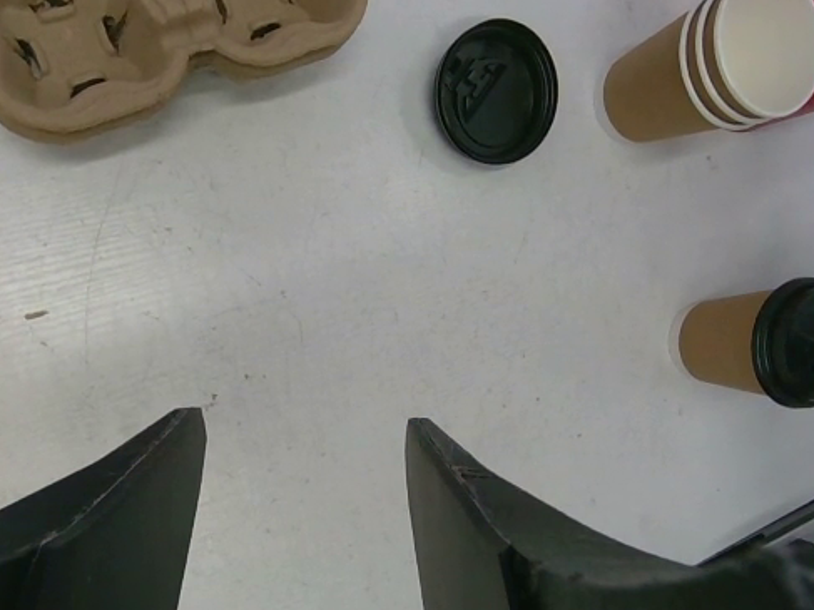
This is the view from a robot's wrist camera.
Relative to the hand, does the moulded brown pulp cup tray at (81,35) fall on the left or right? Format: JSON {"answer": "left"}
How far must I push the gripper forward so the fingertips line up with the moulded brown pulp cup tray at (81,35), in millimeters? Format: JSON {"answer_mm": 271}
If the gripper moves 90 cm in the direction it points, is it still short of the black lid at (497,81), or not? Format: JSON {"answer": false}
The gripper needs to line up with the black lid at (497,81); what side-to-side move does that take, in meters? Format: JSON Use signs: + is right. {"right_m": 0.12}
